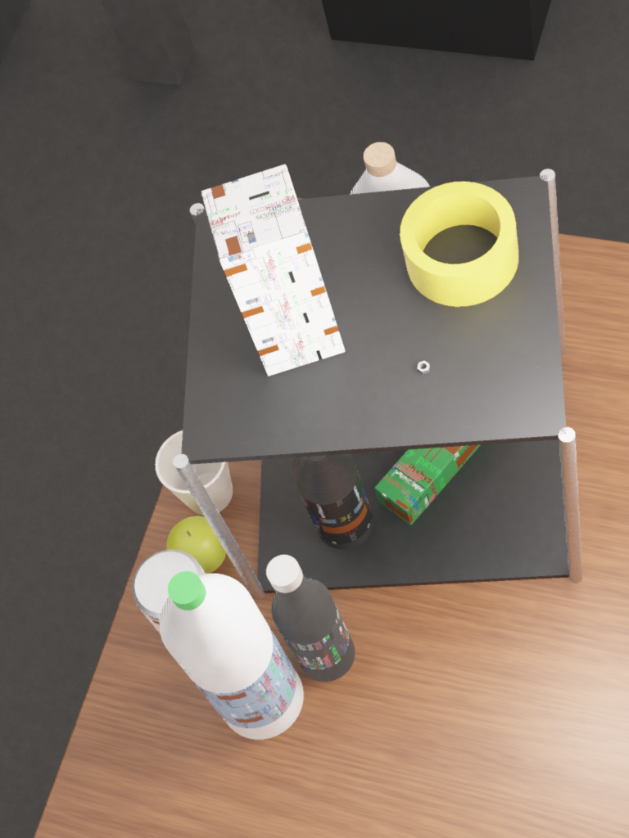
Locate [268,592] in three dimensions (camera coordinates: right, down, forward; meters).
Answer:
(-0.049, 0.186, 1.565)

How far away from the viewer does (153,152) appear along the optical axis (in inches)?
109.56

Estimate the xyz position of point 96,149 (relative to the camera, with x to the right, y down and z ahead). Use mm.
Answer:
(-418, -517, 2812)

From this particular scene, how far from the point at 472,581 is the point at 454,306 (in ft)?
1.14

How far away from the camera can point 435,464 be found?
1.55m

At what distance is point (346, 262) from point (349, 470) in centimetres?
21.8

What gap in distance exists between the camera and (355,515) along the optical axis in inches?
59.46

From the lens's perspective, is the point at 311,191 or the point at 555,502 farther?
the point at 311,191

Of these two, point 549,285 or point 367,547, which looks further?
point 367,547

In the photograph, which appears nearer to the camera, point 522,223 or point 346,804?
point 522,223

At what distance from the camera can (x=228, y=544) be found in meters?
1.44

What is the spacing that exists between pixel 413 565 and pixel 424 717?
16.2 cm

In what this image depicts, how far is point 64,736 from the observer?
2.27m

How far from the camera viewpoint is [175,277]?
2637mm

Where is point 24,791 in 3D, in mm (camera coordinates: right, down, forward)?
(-441, 568, 2235)

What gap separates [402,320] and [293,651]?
1.180ft

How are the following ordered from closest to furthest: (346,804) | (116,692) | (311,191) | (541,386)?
1. (541,386)
2. (346,804)
3. (116,692)
4. (311,191)

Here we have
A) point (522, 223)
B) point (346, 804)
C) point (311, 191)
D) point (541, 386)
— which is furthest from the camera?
point (311, 191)

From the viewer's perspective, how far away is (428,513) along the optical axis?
5.142 feet

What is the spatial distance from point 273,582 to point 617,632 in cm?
38.3

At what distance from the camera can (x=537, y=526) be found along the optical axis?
1.54 metres

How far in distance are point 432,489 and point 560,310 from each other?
0.23m

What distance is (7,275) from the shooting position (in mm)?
2708
